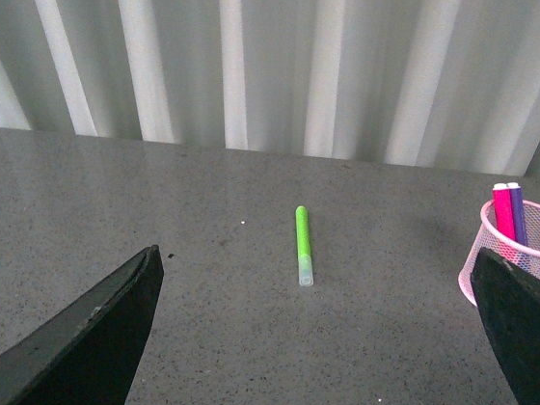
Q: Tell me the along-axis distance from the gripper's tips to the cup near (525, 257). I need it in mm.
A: The cup near (525, 257) is 197 millimeters ahead.
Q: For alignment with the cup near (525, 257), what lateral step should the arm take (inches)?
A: 8.8 inches to the right, approximately.
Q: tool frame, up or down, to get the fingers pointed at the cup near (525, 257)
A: It's down.
